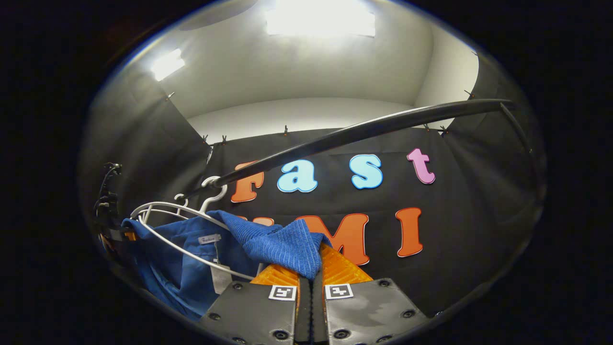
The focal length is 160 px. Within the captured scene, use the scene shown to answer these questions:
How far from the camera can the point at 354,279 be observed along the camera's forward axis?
0.074 meters

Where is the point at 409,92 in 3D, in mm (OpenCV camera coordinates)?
(1830, -1703, 1913)

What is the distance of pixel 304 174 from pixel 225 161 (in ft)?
2.059

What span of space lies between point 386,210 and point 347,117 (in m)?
1.710

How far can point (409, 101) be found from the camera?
212.0cm

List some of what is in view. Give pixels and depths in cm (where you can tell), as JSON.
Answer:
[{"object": "rail", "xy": [364, 129], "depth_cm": 14.6}, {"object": "white hanger", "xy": [171, 242]}]

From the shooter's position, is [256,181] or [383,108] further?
[383,108]

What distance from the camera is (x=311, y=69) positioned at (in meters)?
1.720

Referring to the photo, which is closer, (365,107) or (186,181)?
(186,181)

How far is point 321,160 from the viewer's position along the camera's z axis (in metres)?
0.919

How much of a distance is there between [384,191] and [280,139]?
0.807 m

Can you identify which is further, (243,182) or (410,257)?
(243,182)

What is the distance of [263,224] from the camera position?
72.8 centimetres

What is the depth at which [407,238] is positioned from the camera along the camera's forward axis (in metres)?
0.574

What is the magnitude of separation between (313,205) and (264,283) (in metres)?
0.688

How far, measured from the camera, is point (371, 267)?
0.531 metres

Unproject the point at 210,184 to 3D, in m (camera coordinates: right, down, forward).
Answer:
(-0.200, 0.020, 0.270)

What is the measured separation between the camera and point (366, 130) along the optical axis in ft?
0.478
